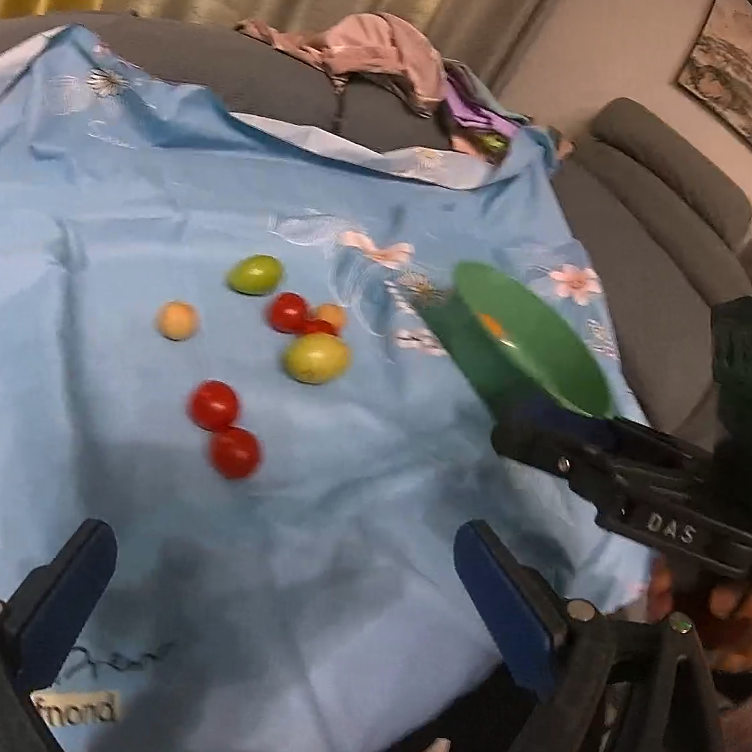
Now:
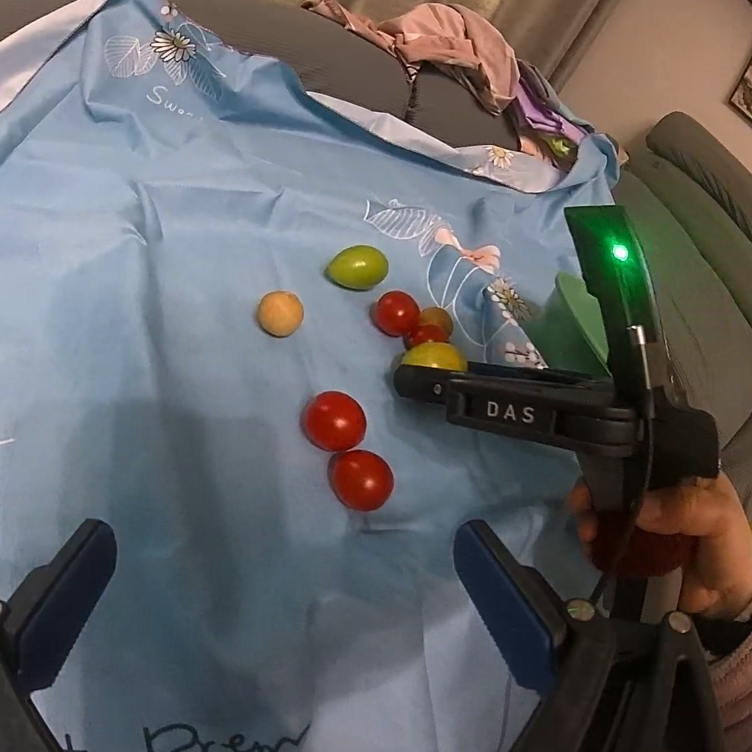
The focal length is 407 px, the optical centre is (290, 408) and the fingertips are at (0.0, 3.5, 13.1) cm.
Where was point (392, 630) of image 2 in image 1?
[252, 574]
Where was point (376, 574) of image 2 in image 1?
[242, 530]
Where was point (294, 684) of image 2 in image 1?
[160, 612]
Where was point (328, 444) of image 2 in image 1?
[206, 424]
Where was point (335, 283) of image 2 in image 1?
[235, 290]
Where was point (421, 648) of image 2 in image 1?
[278, 591]
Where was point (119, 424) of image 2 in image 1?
[41, 416]
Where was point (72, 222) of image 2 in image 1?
[10, 257]
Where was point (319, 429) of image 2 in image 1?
[197, 412]
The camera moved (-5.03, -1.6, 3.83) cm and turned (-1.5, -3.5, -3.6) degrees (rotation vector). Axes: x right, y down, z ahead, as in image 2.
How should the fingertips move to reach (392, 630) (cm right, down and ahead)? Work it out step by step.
In image 1: (252, 574)
Lens distortion: too large to triangulate
Depth by eye ≈ 13.0 cm
Right of the camera ≈ 3.8 cm
Down from the camera ≈ 8.2 cm
From the fingertips = (right, down, depth) - fingertips = (3.8, 8.2, 13.0) - (0.0, 3.5, 13.1) = (3.8, 4.7, -0.1) cm
Would the fingertips close on that exact spot? no
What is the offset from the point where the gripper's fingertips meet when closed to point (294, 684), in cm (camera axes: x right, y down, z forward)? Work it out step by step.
In image 1: (160, 612)
Lens distortion: too large to triangulate
Depth by eye ≈ 11.3 cm
Right of the camera ≈ 0.1 cm
Down from the camera ≈ 9.2 cm
From the fingertips = (right, down, depth) - fingertips = (0.1, 9.2, 11.3) - (0.0, 3.5, 13.1) = (0.1, 5.7, -1.8) cm
Would the fingertips close on that exact spot? no
